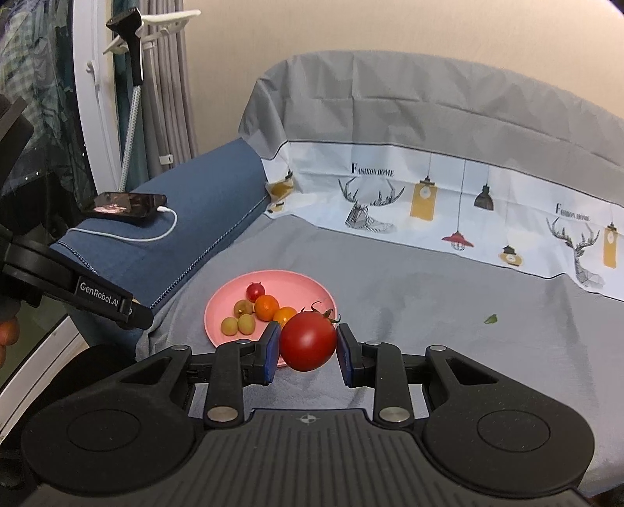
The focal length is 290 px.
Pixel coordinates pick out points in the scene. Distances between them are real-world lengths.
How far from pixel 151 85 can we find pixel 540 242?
120.4 cm

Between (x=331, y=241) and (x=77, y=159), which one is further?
(x=77, y=159)

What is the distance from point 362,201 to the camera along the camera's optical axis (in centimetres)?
75.2

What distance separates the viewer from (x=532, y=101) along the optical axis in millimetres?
524

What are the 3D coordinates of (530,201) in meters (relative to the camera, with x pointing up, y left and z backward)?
(0.163, -0.595, -0.610)

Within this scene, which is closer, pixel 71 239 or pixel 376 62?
pixel 71 239

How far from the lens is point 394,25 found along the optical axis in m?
0.636

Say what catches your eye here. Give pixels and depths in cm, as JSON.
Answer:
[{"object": "plate", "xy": [296, 281], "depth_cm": 50.2}, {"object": "red cherry tomato", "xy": [308, 341], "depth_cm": 12.7}]

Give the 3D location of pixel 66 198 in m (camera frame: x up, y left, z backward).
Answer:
(0.439, 1.687, -1.474)

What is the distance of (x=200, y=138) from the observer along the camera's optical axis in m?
1.110

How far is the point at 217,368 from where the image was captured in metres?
0.079

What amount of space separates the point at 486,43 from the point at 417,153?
17.81 inches

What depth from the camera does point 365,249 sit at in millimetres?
616

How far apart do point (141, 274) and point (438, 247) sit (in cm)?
58.9

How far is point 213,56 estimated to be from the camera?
88.4 cm

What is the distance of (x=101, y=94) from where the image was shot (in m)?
0.783

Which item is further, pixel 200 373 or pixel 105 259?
pixel 105 259

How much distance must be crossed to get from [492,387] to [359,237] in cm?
60.1
